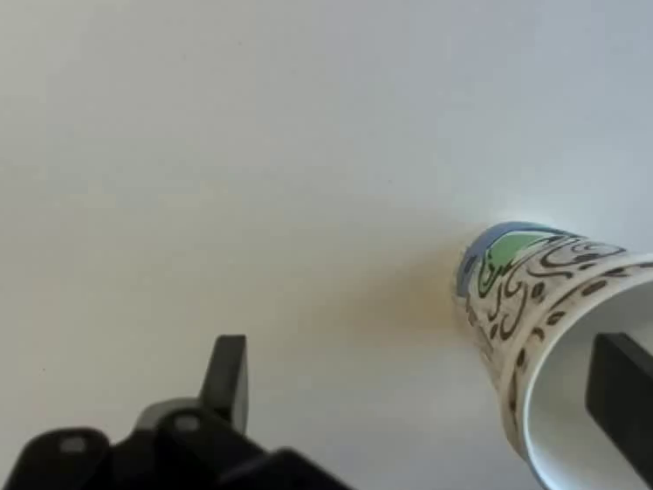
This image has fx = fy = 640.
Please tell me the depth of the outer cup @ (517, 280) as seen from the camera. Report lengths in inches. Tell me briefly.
In camera coordinates, the outer cup @ (517, 280) has a depth of 9.6 in.

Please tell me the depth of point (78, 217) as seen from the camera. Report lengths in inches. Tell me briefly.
In camera coordinates, point (78, 217) has a depth of 11.7 in.

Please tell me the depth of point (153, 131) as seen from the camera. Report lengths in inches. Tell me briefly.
In camera coordinates, point (153, 131) has a depth of 11.4 in.

